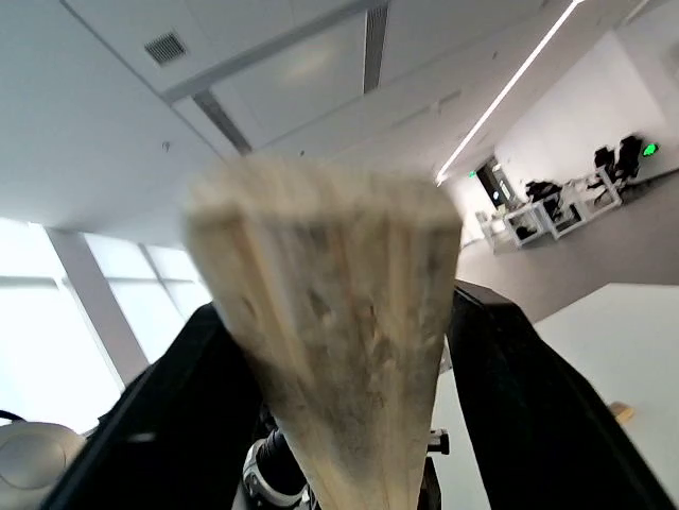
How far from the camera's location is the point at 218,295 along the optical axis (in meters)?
0.061

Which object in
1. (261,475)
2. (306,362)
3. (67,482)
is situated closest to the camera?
(67,482)

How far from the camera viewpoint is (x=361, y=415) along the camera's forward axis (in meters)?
0.077

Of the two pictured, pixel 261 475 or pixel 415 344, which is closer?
pixel 415 344

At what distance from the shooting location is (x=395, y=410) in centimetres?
7.8

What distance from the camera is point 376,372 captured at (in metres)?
0.070

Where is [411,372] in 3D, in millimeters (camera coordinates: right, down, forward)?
(14, 23, 72)

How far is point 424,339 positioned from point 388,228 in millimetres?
26

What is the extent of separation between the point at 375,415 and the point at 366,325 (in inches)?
1.11

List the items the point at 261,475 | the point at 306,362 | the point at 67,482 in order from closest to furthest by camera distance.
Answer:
the point at 67,482 < the point at 306,362 < the point at 261,475

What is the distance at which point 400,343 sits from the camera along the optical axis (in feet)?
0.220

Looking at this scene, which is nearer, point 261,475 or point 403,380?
point 403,380

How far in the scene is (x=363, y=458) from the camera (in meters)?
0.088

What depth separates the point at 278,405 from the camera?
3.04 inches

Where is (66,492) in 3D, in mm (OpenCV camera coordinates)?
(-39, 31, 44)

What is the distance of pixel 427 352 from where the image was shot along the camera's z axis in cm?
7.0

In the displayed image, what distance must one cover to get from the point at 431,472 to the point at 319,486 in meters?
0.126

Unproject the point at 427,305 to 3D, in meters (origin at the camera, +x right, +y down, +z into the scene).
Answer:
(0.016, 0.007, 0.064)

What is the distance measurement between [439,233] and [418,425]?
2.17 inches

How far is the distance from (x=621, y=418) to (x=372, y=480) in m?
0.447

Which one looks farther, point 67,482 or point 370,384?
point 370,384

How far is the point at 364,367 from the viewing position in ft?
0.224
